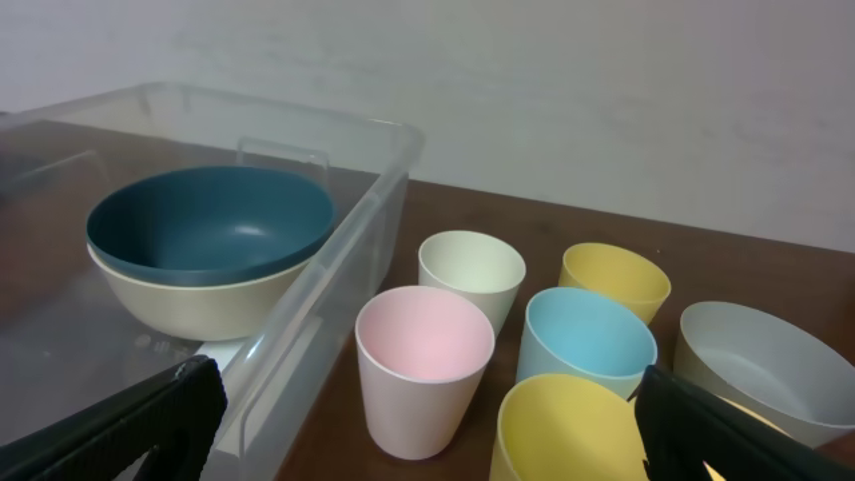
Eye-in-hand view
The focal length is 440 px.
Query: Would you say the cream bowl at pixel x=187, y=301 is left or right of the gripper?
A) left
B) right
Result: A)
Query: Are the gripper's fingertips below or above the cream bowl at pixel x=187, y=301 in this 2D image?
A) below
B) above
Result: A)
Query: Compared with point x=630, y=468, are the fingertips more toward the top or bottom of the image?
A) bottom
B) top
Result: B)
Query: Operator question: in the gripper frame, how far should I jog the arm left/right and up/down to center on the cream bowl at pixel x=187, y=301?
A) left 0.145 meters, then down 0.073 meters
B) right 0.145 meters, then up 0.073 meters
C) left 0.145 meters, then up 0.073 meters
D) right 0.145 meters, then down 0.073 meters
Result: A)
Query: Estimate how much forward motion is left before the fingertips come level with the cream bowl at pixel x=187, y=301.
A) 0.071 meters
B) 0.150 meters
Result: B)
